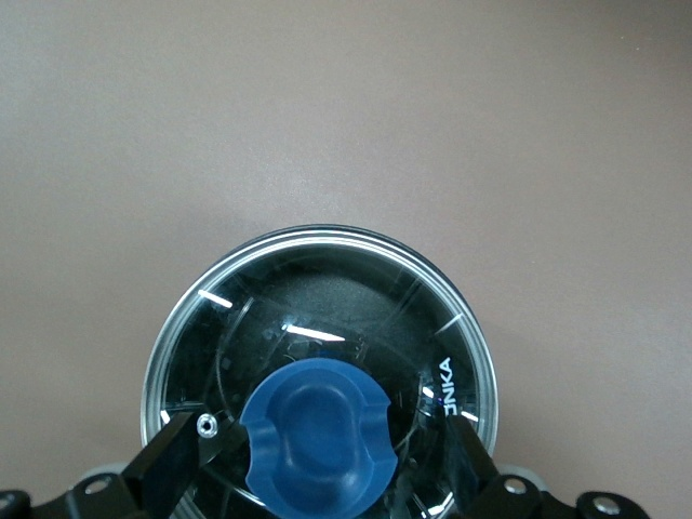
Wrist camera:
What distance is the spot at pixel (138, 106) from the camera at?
290 mm
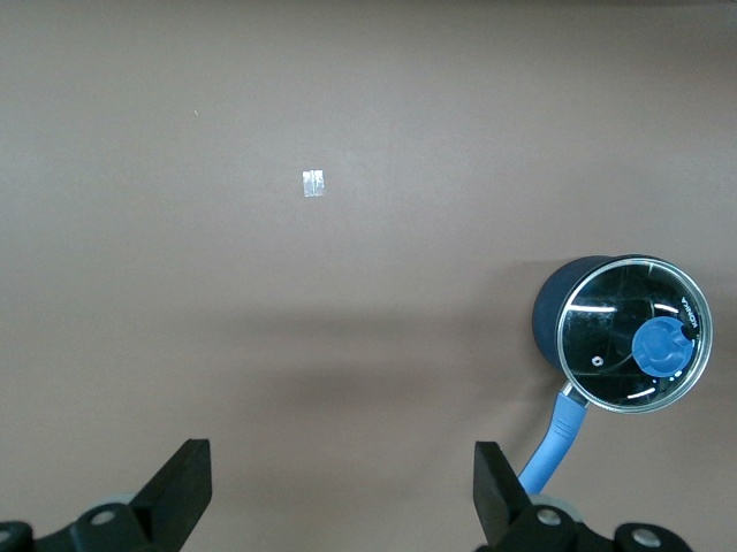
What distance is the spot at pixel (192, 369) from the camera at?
556 mm
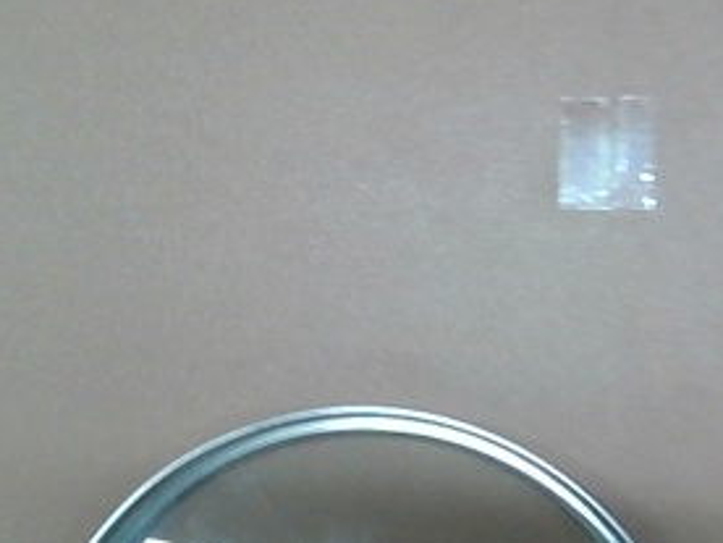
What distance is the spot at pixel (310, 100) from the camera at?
275 mm
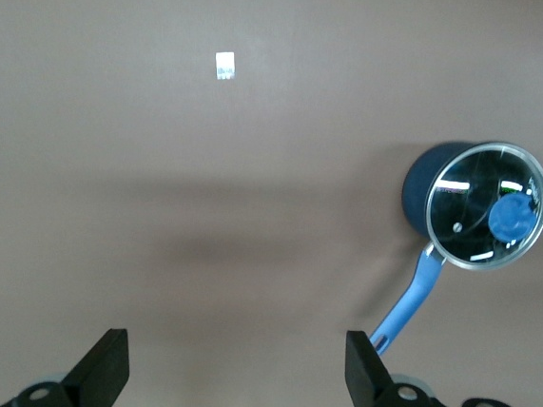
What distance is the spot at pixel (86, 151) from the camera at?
505 mm
